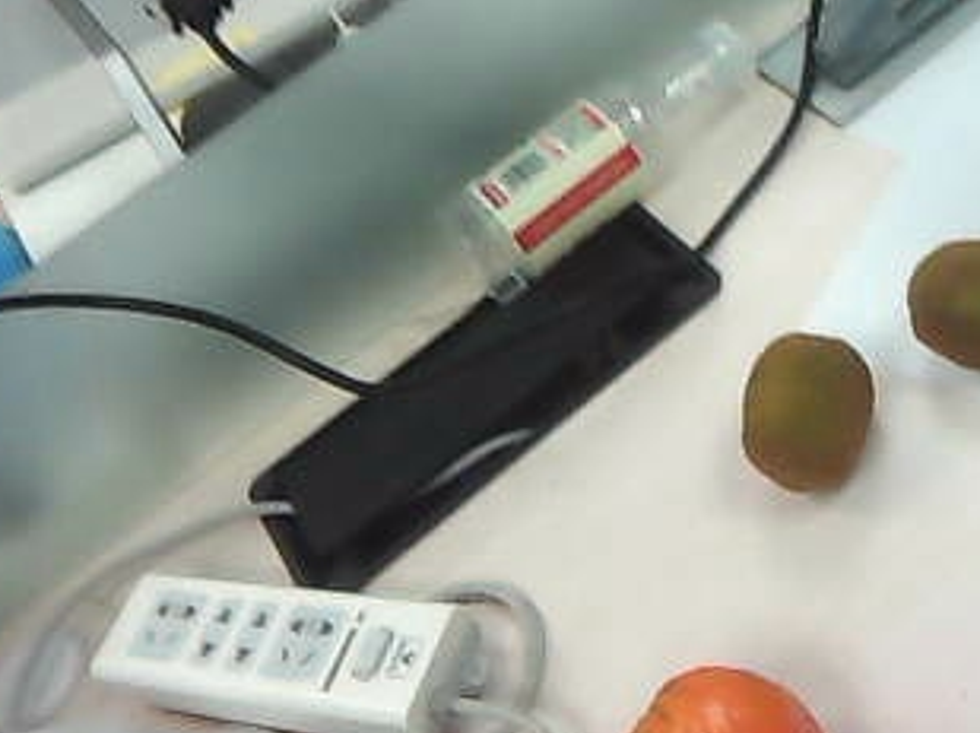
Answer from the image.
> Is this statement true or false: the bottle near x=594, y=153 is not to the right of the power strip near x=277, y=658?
False
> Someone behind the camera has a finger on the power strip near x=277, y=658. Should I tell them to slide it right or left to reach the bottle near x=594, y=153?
Right
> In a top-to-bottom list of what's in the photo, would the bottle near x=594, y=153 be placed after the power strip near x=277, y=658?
No
